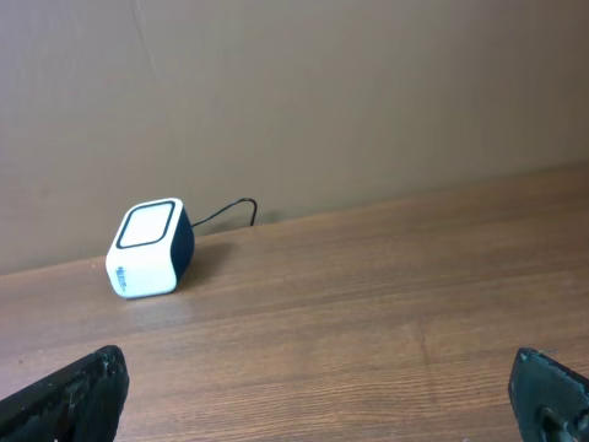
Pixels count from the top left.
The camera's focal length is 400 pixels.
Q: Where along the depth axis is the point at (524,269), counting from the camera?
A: 393 millimetres.
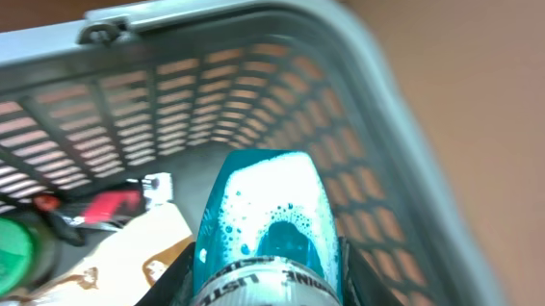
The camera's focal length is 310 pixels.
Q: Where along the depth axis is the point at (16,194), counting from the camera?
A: 292 millimetres.
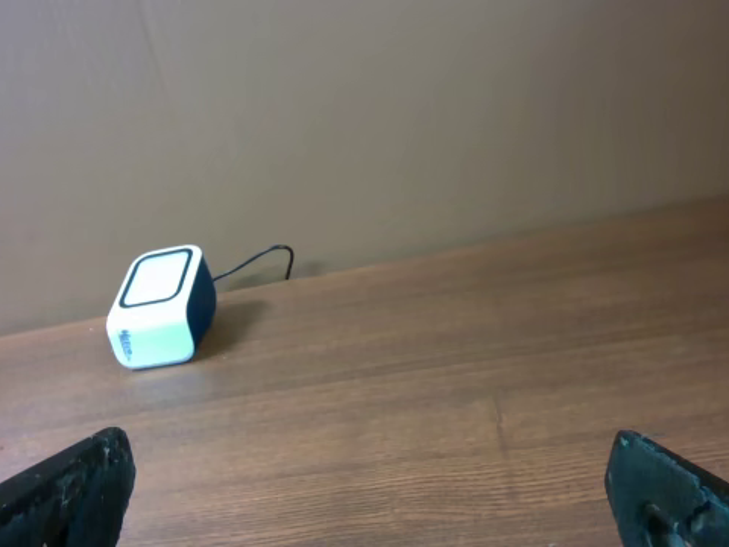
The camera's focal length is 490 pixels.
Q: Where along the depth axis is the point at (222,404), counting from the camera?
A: 436 millimetres.
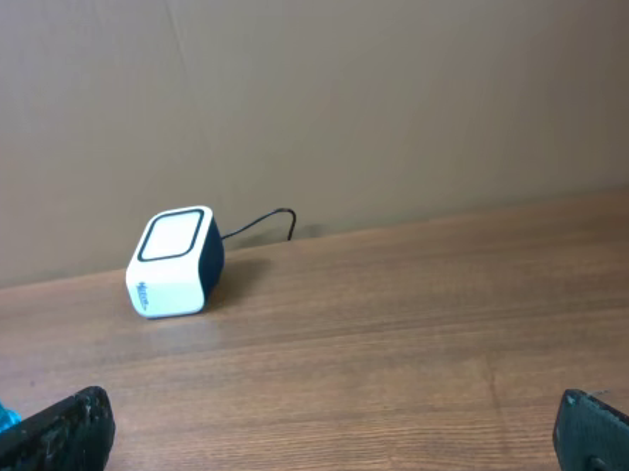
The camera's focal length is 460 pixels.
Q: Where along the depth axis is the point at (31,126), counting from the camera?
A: 624 millimetres.
